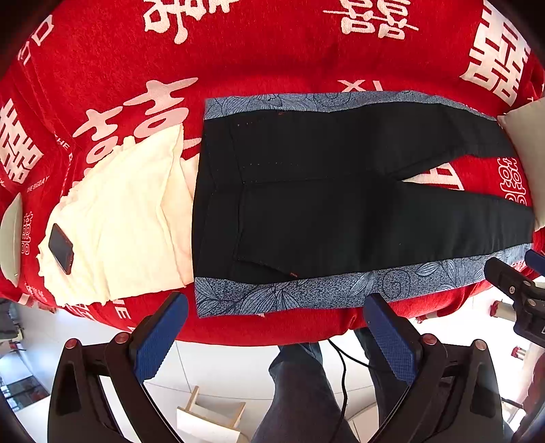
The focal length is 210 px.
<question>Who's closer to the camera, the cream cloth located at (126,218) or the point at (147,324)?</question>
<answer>the point at (147,324)</answer>
